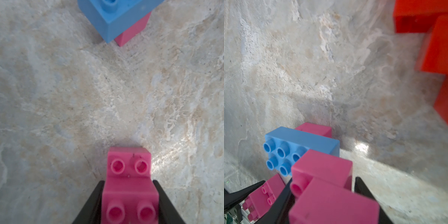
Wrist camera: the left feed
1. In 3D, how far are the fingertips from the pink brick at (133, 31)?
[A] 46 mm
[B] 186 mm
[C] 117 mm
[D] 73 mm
C
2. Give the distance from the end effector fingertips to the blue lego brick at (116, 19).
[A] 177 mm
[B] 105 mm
B
